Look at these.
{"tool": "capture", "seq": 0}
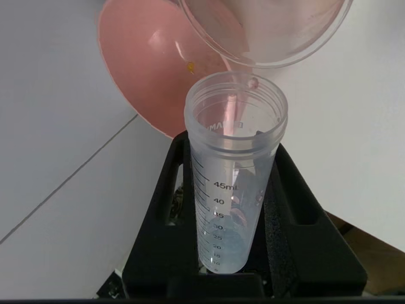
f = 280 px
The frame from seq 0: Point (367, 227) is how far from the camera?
About 13.6 inches.
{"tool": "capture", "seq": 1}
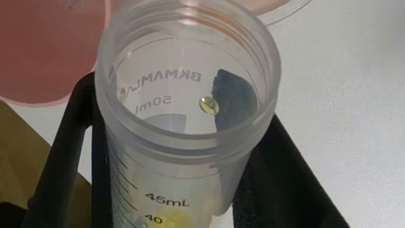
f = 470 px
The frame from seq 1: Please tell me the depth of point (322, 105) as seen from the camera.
About 10.7 inches.
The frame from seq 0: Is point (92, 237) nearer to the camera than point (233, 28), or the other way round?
Point (233, 28).
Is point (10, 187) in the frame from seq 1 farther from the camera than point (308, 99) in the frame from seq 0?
Yes.
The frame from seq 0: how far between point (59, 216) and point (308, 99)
About 14.9 inches.
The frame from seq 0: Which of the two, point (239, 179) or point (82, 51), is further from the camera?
Point (82, 51).
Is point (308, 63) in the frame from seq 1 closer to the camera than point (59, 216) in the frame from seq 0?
Yes.
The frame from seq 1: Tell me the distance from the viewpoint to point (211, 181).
About 3.8 inches.
